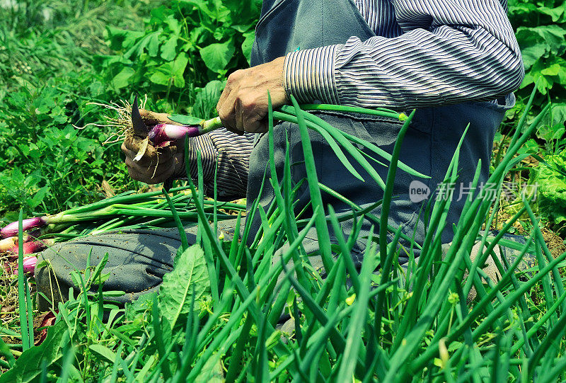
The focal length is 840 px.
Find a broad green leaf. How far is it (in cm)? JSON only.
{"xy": [184, 284], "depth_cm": 101.7}
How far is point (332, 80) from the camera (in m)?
1.259
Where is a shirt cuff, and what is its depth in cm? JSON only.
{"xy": [311, 75], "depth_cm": 125.0}
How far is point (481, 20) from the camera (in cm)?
126.9
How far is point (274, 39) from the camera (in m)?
1.450
